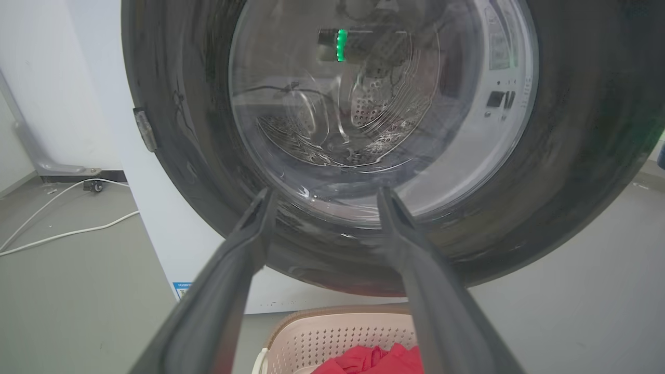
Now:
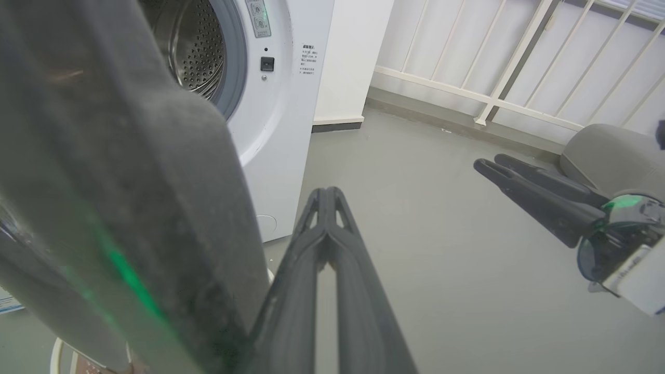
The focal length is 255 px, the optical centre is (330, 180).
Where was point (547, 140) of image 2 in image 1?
out of view
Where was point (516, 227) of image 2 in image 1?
out of view
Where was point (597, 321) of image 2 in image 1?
out of view
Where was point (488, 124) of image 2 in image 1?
out of view
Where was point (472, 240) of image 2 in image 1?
out of view
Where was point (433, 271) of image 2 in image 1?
out of view
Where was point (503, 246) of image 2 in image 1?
out of view
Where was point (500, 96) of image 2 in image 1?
out of view
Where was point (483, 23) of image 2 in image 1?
out of view
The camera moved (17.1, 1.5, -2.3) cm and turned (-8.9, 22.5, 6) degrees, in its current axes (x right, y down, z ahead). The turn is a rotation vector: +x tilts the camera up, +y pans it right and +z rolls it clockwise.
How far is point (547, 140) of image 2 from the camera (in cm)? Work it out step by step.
In image 1: out of view, so can't triangulate
Depth ≈ 152.6 cm
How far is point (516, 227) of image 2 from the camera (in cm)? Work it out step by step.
In image 1: out of view, so can't triangulate
Depth ≈ 98.4 cm
